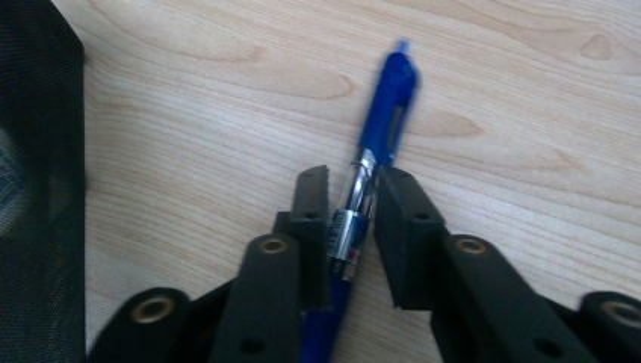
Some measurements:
Question: Give a pixel on a blue pen, and its distance along the optical axis in centimeters.
Answer: <375, 147>, 10 cm

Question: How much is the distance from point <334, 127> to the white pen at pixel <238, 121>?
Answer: white pen not found

Question: Compute the depth of point <65, 266> in camera coordinates.
Answer: 11 cm

